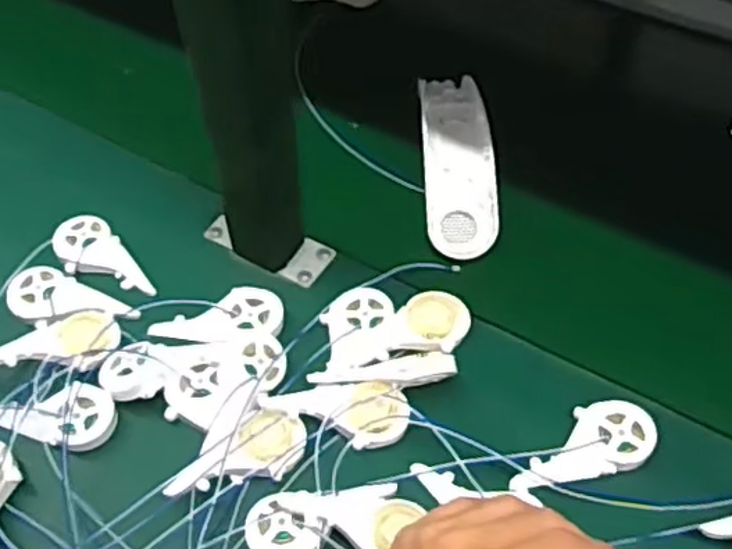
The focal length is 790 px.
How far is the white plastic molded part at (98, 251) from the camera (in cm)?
60.3
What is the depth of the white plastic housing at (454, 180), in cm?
62.6
